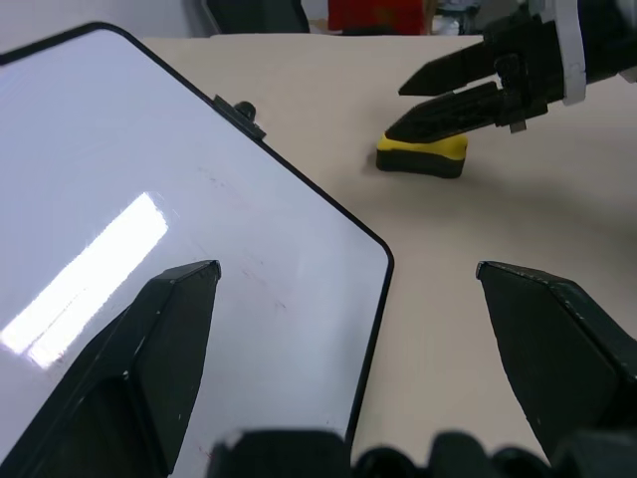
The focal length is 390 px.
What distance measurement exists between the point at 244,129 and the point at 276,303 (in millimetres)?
105

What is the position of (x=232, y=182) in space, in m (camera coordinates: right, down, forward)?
(-0.044, -0.030, 0.203)

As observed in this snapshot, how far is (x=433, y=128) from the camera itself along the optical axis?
263 mm

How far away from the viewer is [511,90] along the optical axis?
0.234 metres

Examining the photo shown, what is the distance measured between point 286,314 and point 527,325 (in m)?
0.122

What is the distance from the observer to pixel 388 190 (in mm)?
319

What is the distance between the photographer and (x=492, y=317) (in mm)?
97

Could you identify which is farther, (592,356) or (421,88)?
(421,88)

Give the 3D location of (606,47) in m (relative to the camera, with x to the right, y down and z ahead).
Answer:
(0.155, -0.104, 0.209)

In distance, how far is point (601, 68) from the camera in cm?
21.6

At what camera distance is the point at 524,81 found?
0.229m

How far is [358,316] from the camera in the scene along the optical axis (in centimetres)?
21.7

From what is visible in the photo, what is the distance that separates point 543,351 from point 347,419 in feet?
0.411

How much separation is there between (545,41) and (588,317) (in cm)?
20.9

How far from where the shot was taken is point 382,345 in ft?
0.702

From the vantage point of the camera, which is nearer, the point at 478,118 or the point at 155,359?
the point at 155,359

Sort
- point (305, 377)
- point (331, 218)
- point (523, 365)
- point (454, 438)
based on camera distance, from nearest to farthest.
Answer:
point (454, 438) → point (523, 365) → point (305, 377) → point (331, 218)
